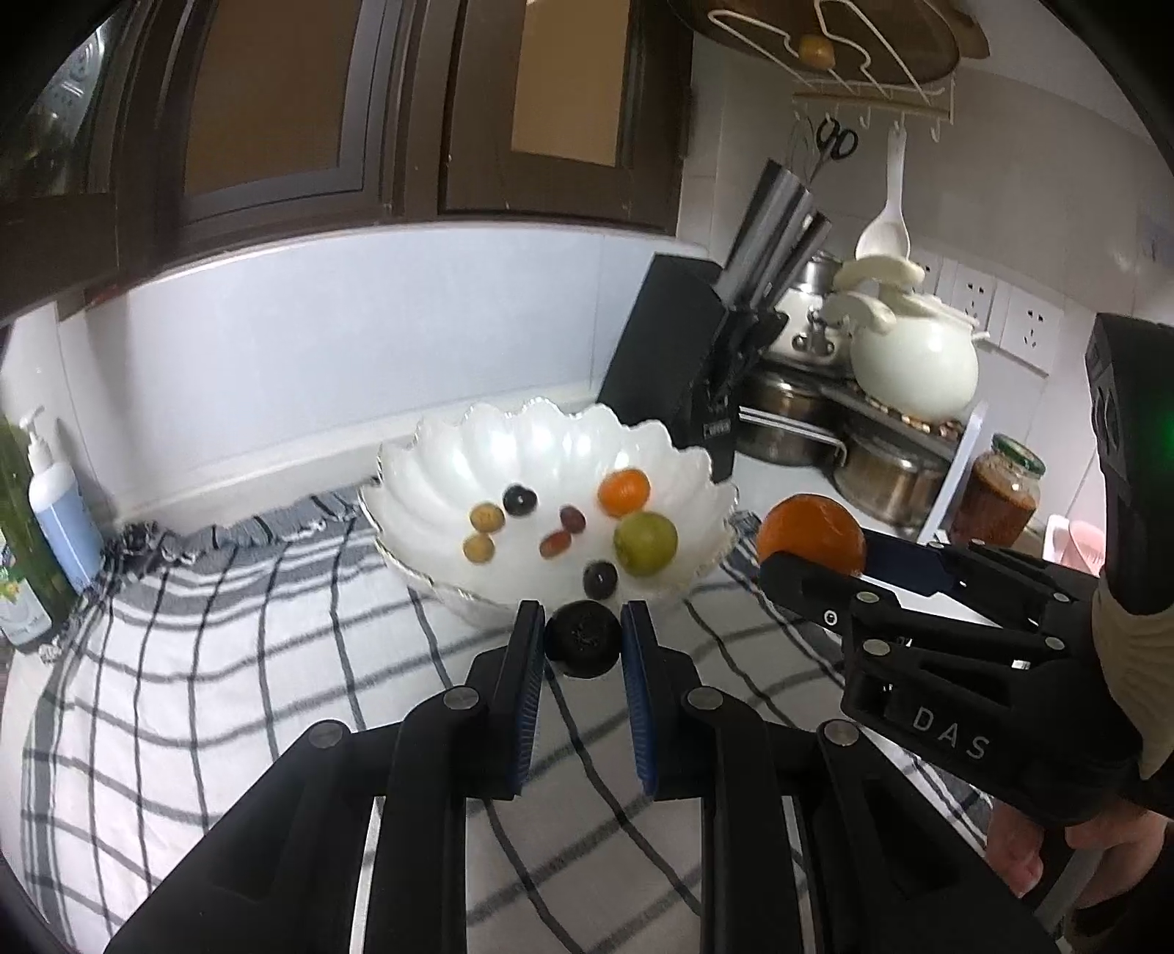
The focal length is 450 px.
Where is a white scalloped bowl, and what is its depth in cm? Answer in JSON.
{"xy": [450, 468], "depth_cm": 40.3}
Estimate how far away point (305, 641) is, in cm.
26.1
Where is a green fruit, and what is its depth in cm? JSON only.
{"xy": [646, 538], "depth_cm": 31.8}
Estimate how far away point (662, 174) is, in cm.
51.8
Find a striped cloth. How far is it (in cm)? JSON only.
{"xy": [218, 643], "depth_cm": 23.9}
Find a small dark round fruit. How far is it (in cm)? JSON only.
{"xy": [580, 641], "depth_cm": 11.8}
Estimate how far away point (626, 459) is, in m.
0.437
